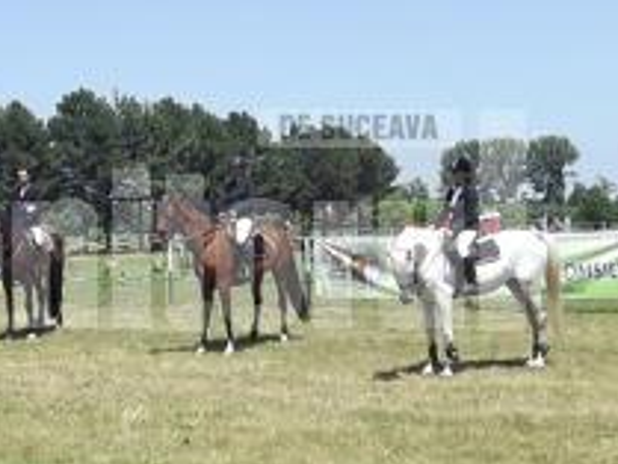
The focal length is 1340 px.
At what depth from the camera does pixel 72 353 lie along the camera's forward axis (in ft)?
65.7

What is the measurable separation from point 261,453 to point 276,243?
9.72 meters

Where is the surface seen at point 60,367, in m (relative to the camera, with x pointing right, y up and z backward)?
(-3.42, -1.88, -18.20)

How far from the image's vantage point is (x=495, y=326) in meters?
23.4

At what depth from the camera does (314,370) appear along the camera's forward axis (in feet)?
58.1

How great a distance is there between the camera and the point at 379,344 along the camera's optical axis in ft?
68.0

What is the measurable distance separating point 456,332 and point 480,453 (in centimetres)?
1043

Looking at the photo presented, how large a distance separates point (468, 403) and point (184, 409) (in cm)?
305

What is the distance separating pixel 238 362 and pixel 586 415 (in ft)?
20.3

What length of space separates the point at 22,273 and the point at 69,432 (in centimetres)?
1018

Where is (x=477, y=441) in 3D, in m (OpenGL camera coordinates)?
(1.50, -1.90, -12.47)

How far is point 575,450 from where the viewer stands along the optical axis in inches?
474

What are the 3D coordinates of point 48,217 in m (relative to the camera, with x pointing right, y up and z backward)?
(-4.61, 0.26, -23.38)

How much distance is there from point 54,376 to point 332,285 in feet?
44.2

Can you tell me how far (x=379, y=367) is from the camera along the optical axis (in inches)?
708

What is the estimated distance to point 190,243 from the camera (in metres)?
20.9

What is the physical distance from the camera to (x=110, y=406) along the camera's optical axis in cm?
1462

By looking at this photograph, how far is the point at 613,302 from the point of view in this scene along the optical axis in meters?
27.2
